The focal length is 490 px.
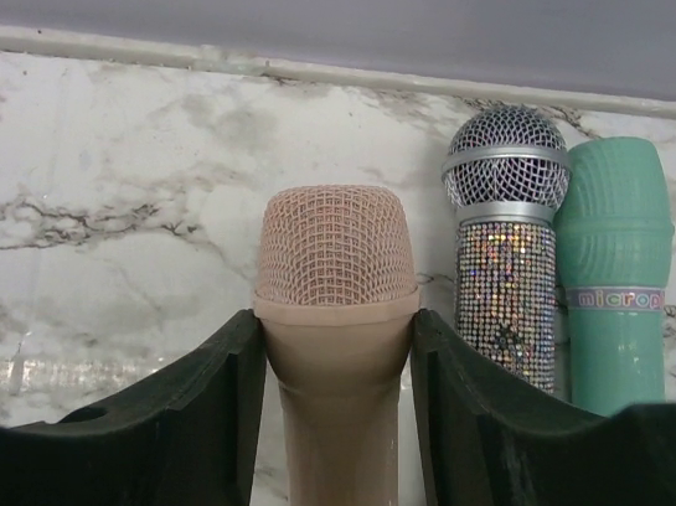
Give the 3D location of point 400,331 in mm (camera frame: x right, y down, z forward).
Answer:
(16, 20, 125)

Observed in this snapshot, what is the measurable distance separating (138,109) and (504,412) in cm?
20.9

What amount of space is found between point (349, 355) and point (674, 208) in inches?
7.83

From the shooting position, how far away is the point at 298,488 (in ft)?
0.468

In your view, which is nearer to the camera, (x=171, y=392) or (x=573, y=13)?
(x=171, y=392)

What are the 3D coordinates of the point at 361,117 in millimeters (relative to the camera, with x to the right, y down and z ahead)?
(11, -63, 227)

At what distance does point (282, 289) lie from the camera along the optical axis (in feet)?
0.398

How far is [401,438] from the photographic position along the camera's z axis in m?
0.203

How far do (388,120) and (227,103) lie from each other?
7.4 centimetres

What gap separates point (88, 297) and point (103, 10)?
0.125 meters

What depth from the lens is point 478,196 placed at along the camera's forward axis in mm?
185

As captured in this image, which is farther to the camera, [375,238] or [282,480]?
[282,480]

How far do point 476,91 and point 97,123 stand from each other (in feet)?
0.576

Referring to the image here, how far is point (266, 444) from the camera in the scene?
0.200m

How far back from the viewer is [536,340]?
0.565 feet

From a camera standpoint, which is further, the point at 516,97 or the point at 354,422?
the point at 516,97

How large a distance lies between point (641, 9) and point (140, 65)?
0.215 m

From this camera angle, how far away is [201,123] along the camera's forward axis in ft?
0.730

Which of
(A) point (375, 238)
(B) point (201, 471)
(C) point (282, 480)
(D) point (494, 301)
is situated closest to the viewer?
(B) point (201, 471)

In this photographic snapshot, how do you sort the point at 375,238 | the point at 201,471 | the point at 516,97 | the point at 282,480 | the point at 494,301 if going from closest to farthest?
the point at 201,471
the point at 375,238
the point at 494,301
the point at 282,480
the point at 516,97

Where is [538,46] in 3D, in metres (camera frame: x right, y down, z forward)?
(0.091, -0.094, 0.217)

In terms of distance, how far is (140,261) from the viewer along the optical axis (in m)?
0.210

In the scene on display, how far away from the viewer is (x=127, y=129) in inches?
8.66
